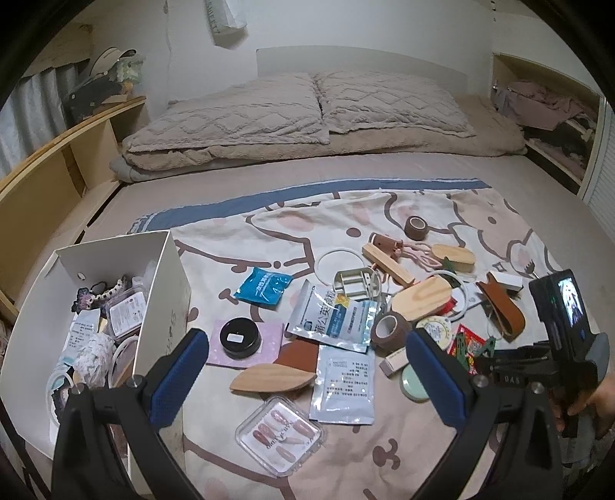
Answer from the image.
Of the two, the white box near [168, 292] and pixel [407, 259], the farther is pixel [407, 259].
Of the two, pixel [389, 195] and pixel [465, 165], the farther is pixel [465, 165].
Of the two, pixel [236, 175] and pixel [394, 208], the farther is pixel [236, 175].
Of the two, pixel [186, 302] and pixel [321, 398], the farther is pixel [186, 302].
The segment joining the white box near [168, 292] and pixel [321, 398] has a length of 19.4 cm.
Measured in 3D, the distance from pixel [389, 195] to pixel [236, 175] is 39.9 cm.
